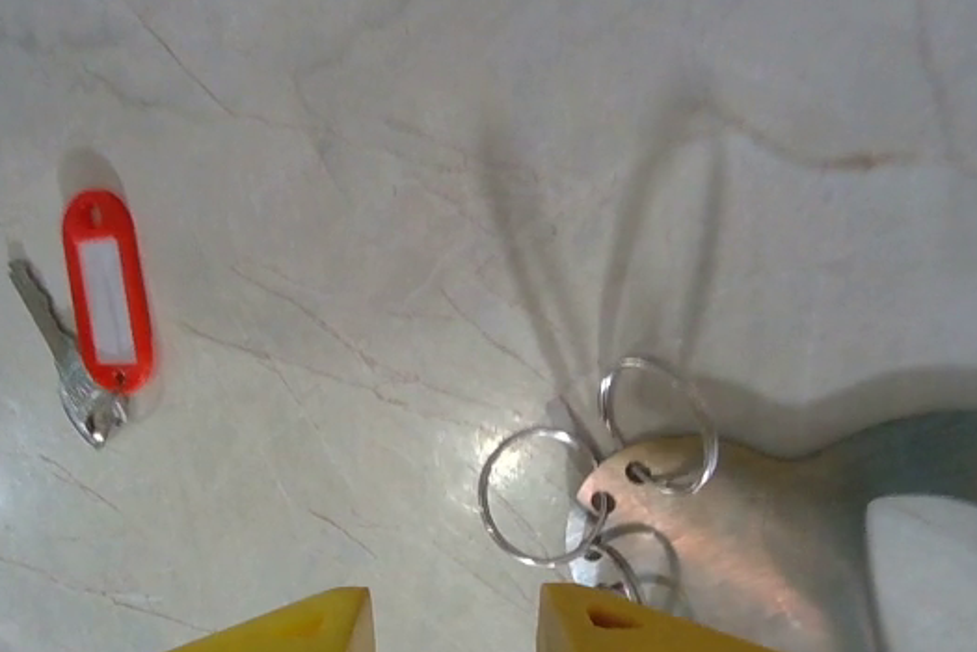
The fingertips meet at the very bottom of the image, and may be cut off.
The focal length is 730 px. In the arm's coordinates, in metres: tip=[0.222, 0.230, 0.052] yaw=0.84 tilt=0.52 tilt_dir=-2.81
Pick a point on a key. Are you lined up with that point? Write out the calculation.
Key: at (97, 412)
Spot straight below the gripper: (564, 496)
Offset right in the picture: about -0.125 m
Offset up in the picture: about -0.001 m
Picture right, in the arm's axes = (cos(yaw), sin(yaw)) = (cos(0.84), sin(0.84)) = (0.667, 0.745)
Picture up, in the arm's axes = (-sin(yaw), cos(yaw)) = (-0.745, 0.667)
Move = offset right * picture right + offset up * picture up = -0.125 * (0.667, 0.745) + (-0.001) * (-0.745, 0.667) = (-0.083, -0.094) m
Target = tip + move = (0.222, 0.230) + (-0.083, -0.094) = (0.139, 0.136) m
Distance to move = sqrt((-0.083)^2 + (-0.094)^2) = 0.125 m
Lined up (within 0.02 m)? 0.125 >= 0.02, so no
